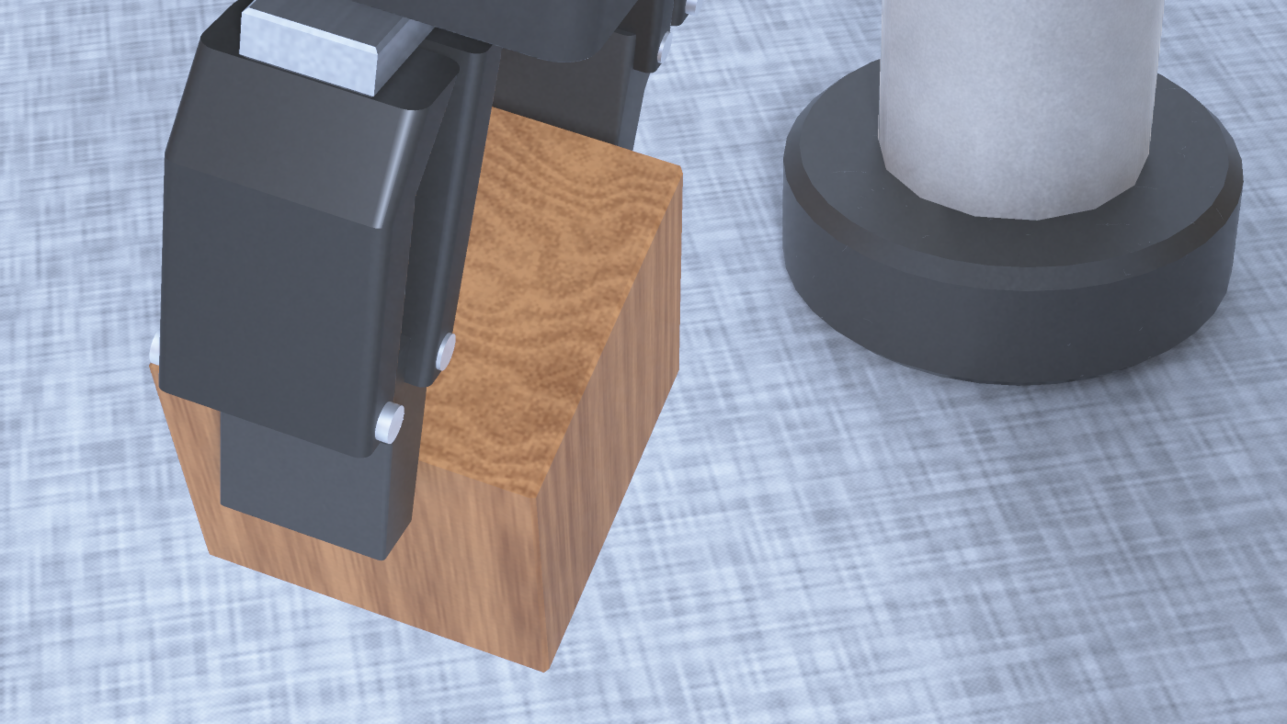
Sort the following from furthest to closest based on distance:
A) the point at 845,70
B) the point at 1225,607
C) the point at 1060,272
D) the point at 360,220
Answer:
the point at 845,70 > the point at 1060,272 > the point at 1225,607 > the point at 360,220

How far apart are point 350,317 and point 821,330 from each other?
1.283 ft

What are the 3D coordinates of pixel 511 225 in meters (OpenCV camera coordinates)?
(-0.017, -0.018, 0.342)

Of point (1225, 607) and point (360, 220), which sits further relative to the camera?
point (1225, 607)

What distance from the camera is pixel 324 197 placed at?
0.906 ft

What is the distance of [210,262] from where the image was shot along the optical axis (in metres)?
0.286

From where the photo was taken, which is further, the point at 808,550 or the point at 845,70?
the point at 845,70

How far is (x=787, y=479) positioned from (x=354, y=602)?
0.854ft

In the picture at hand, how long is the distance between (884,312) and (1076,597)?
0.093 metres

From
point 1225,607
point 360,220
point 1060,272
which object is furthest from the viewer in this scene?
point 1060,272

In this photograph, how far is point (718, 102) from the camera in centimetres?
75.5

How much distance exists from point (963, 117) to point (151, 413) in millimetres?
208

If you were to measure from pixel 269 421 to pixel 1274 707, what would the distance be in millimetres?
320

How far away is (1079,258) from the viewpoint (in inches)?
24.74

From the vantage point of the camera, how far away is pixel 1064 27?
0.611 m

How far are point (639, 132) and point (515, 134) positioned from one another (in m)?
0.396

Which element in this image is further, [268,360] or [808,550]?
[808,550]

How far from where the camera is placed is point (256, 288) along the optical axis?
0.286 meters

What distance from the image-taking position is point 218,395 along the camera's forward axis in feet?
0.974

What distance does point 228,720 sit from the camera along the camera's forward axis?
0.562 meters

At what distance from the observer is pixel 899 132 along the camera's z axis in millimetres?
650

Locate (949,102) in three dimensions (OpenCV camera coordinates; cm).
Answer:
(7.2, -6.1, 63.0)

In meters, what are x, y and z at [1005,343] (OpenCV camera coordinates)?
(0.086, -0.004, 0.635)
